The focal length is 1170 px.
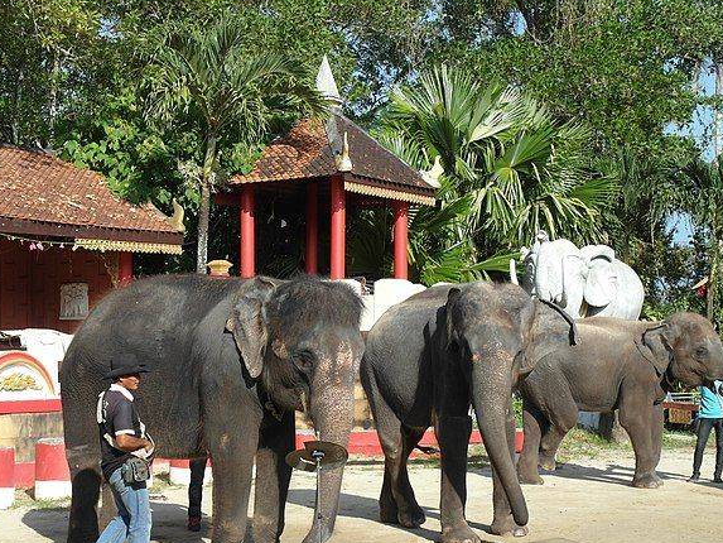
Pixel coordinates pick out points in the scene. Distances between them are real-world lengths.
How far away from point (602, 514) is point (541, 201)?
14290 millimetres

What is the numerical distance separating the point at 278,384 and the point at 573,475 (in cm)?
806

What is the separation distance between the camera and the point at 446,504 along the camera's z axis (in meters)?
10.2

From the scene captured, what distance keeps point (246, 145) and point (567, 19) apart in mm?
16056

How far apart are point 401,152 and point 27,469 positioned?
1303 cm

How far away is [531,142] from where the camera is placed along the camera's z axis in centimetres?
2486

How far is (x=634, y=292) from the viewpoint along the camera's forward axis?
761 inches

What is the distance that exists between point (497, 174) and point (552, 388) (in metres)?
11.5

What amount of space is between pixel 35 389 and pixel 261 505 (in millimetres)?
7939

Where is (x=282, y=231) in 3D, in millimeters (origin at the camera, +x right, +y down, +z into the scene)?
(-1789, -894, 26296)

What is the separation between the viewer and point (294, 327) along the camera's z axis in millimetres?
8178

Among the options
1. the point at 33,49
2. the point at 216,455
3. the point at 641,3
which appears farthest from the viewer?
the point at 641,3

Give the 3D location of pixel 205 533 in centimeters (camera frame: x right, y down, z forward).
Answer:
(-144, 240, 1065)

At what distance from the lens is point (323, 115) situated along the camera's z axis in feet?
75.7

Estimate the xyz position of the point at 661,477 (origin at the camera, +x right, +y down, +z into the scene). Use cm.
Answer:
(389, 268, 1525)

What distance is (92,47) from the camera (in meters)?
22.7

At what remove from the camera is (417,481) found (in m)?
14.6

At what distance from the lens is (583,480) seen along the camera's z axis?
14.9 metres

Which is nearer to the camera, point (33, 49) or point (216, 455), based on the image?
point (216, 455)

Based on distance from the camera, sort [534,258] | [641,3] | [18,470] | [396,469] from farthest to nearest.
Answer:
[641,3] > [534,258] > [18,470] > [396,469]

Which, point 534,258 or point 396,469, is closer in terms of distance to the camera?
point 396,469

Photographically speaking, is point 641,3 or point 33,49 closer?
point 33,49

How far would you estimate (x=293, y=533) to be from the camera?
10577 mm
